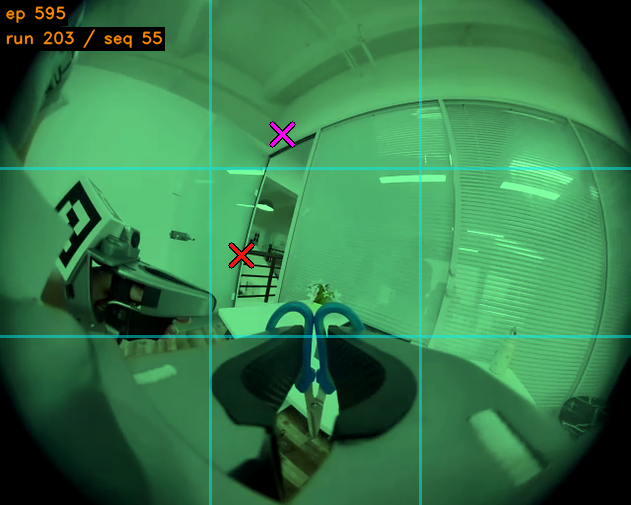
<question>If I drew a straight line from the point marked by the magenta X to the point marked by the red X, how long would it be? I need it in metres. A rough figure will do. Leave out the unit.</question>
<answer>1.8</answer>
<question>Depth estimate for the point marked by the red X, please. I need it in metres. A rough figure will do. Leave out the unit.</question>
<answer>1.8</answer>
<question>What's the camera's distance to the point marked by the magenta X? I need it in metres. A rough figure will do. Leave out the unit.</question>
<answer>1.8</answer>
